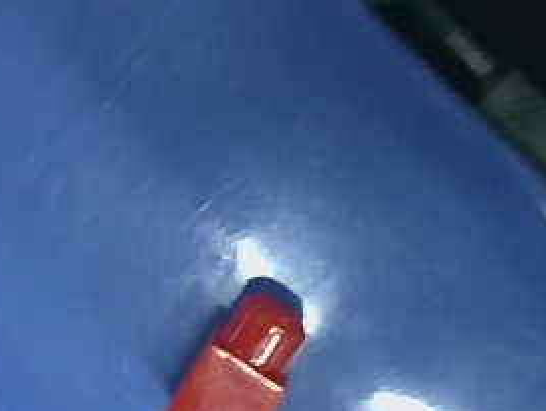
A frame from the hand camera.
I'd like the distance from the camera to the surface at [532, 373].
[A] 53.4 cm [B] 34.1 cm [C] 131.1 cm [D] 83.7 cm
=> B
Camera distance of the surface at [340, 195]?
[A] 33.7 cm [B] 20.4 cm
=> A
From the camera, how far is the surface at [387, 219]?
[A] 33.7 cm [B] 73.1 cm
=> A
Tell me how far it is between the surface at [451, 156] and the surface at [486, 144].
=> 1.3 cm.
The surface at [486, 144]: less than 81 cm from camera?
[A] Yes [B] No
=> A
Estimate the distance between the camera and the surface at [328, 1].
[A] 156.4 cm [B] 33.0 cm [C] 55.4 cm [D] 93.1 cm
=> B
